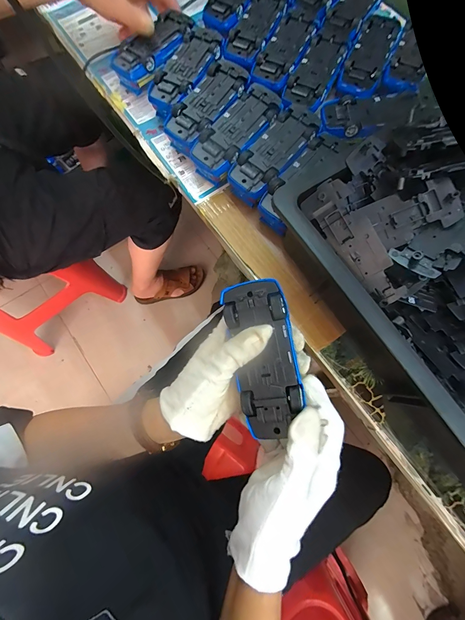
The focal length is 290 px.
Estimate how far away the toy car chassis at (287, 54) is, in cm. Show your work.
Edge pixels: (309, 8), (263, 85)
True size ~ 12.2 cm
Size in the image = sqrt((309 - 263)**2 + (85 - 8)**2) = 90 px
Depth = focal length * true size / size in the image = 290 * 12.2 / 90 = 39.3 cm
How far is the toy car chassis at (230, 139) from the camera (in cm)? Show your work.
Edge pixels: (267, 89), (199, 173)
True size ~ 13.9 cm
Size in the image = sqrt((267 - 199)**2 + (173 - 89)**2) = 108 px
Depth = focal length * true size / size in the image = 290 * 13.9 / 108 = 37.3 cm
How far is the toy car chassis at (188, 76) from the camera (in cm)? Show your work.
Edge pixels: (215, 31), (153, 107)
True size ~ 13.5 cm
Size in the image = sqrt((215 - 153)**2 + (107 - 31)**2) = 98 px
Depth = focal length * true size / size in the image = 290 * 13.5 / 98 = 39.9 cm
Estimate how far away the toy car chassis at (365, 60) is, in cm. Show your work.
Edge pixels: (387, 16), (351, 95)
True size ~ 11.6 cm
Size in the image = sqrt((387 - 351)**2 + (95 - 16)**2) = 87 px
Depth = focal length * true size / size in the image = 290 * 11.6 / 87 = 38.7 cm
